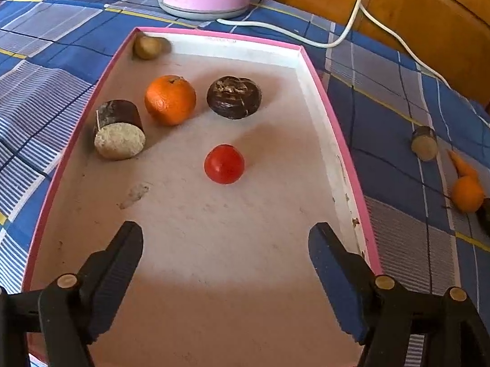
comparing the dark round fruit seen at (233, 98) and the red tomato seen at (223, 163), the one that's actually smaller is the red tomato.
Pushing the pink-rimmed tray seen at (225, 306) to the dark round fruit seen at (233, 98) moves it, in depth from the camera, farther
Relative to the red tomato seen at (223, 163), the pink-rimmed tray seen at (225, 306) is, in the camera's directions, 0 centimetres to the right, 8 centimetres down and 4 centimetres back.
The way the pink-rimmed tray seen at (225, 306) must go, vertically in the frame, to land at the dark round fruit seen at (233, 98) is up.
